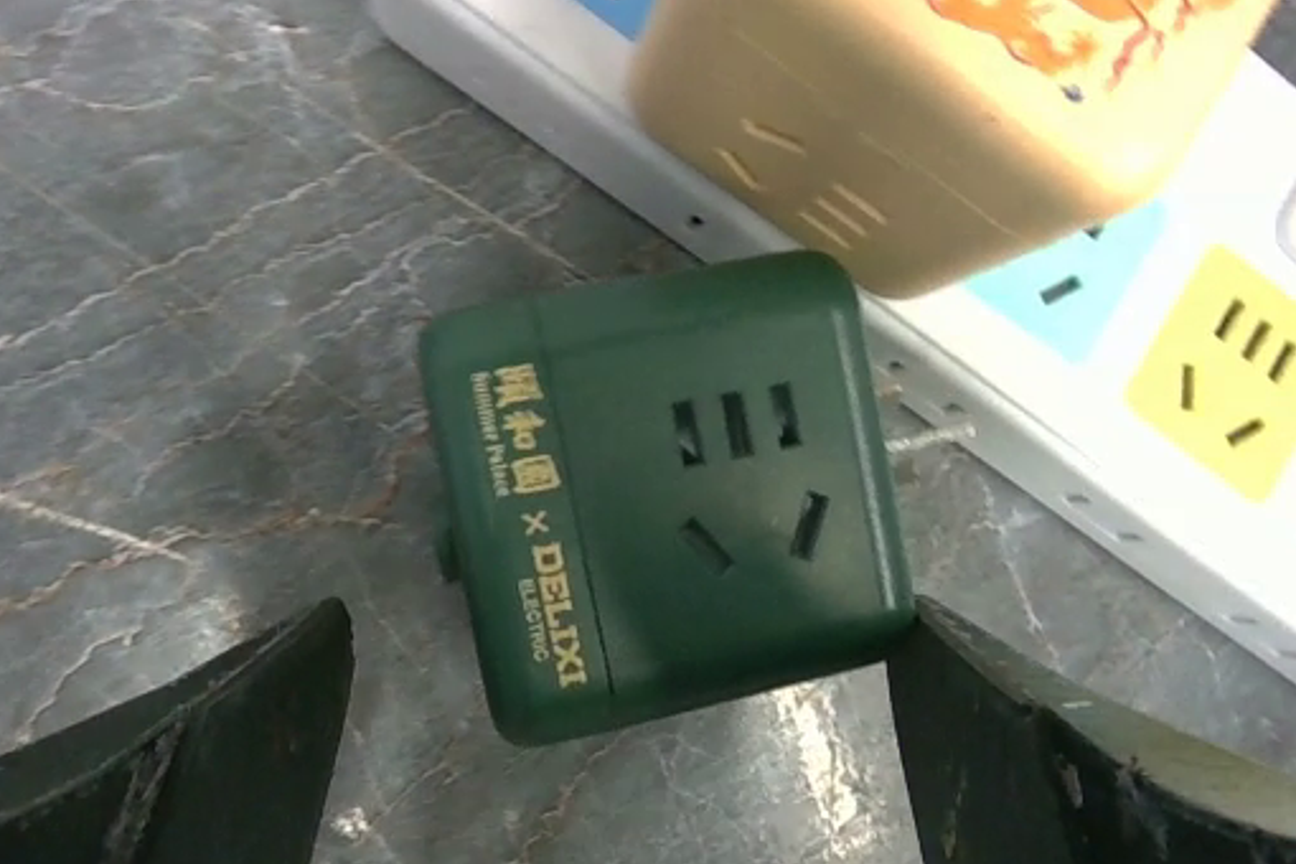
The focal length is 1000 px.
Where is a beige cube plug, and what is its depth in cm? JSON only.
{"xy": [938, 80], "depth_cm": 9.8}
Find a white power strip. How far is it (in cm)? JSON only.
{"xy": [1289, 534], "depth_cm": 17.0}
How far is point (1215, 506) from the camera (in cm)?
16.7
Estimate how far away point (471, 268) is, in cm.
17.4
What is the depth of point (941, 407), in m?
0.18
